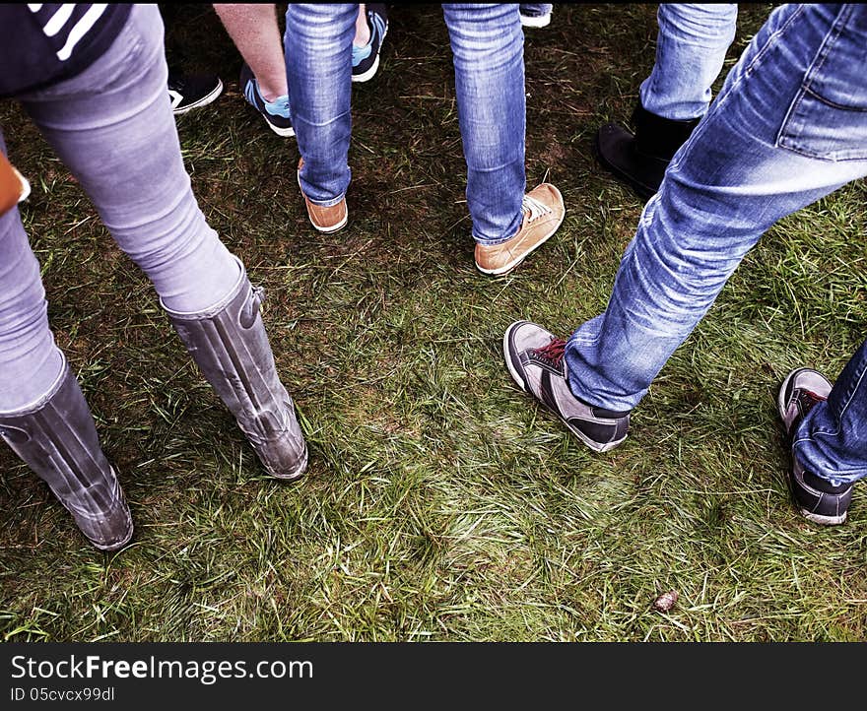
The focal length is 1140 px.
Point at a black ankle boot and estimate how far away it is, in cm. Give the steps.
Location: (642, 149)
Edges: (607, 167), (697, 118)
Size in the image = sqrt((697 - 607)^2 + (167 - 118)^2) = 102 px
True size: about 22.2 cm
Depth = focal length * true size / size in the image = 1140 * 22.2 / 102 = 248.1 cm
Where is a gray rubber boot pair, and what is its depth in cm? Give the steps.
Location: (245, 376)
Edges: (214, 305), (295, 477)
Size in the image = sqrt((295 - 214)^2 + (477 - 305)^2) = 190 px
True size: about 30.5 cm
Depth = focal length * true size / size in the image = 1140 * 30.5 / 190 = 183.0 cm
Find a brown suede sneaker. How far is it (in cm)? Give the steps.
Location: (529, 232)
Edges: (486, 273), (560, 194)
Size in the image = sqrt((560 - 486)^2 + (273 - 194)^2) = 108 px
True size: about 22.4 cm
Depth = focal length * true size / size in the image = 1140 * 22.4 / 108 = 236.4 cm
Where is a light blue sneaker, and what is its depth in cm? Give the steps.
Location: (264, 106)
Edges: (240, 68), (293, 135)
Size in the image = sqrt((293 - 240)^2 + (135 - 68)^2) = 85 px
True size: about 19.0 cm
Depth = focal length * true size / size in the image = 1140 * 19.0 / 85 = 254.8 cm
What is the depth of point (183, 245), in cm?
165.4
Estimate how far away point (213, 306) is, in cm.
171.8
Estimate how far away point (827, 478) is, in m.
2.003
